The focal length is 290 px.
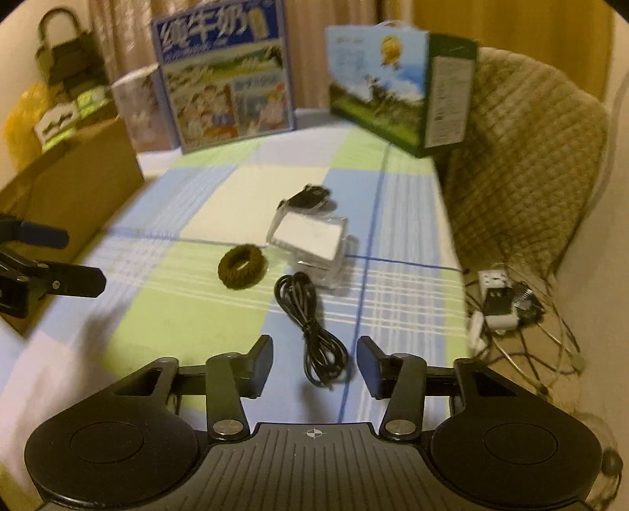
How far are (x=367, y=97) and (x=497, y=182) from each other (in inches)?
13.24

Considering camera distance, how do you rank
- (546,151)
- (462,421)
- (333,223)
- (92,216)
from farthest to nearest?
(546,151) → (92,216) → (333,223) → (462,421)

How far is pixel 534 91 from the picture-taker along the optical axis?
1.240ft

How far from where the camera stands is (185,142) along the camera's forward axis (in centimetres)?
47.0

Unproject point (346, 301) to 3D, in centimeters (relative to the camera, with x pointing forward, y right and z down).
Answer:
(24.5, 2.7, 2.5)

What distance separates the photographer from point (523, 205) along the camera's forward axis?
0.544 meters

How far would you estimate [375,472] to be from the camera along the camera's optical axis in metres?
0.044

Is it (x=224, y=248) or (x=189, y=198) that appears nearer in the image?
(x=224, y=248)

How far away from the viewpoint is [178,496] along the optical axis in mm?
35

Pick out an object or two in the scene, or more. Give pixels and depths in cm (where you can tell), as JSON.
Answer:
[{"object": "quilted chair", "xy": [519, 165], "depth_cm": 49.1}, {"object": "small black clip", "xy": [309, 195], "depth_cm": 32.0}, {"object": "power strip", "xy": [499, 302], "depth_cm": 48.9}, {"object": "cardboard box", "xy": [74, 184], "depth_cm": 28.9}, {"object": "clear plastic case", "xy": [314, 243]}, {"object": "coiled black cable", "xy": [310, 326]}]

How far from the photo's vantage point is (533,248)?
602mm

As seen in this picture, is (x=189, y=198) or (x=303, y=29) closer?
(x=189, y=198)

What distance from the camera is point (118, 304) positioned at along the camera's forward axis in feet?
0.842

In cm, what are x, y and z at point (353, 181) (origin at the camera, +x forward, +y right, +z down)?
(37.0, 5.1, -11.8)

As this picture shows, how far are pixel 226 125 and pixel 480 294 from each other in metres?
0.625

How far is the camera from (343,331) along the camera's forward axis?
0.738 feet

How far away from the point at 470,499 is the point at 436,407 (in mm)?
156

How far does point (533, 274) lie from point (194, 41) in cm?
90.5
